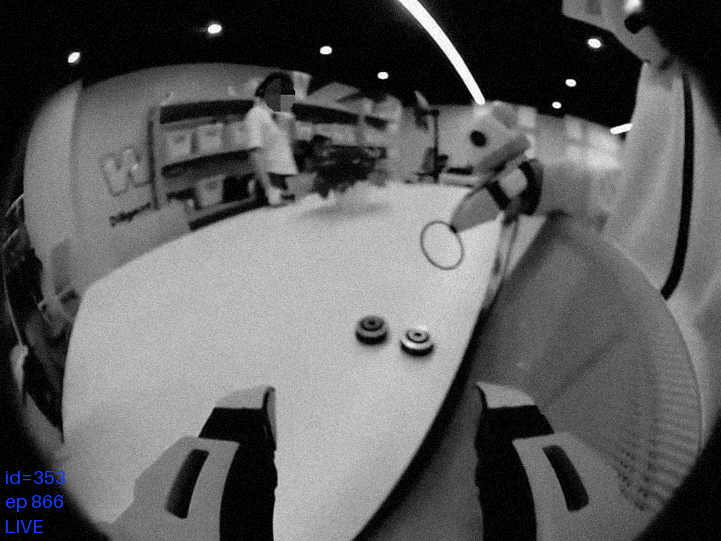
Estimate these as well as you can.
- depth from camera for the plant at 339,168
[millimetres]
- roughly 851 mm
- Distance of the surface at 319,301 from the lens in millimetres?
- roughly 395 mm
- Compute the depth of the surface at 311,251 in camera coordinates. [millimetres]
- roughly 589 mm
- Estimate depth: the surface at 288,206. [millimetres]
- roughly 1163 mm
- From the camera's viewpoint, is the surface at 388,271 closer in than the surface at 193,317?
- nope
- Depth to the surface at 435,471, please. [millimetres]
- roughly 158 mm
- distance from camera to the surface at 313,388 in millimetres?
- roughly 240 mm
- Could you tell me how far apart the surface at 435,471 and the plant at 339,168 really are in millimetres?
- roughly 929 mm
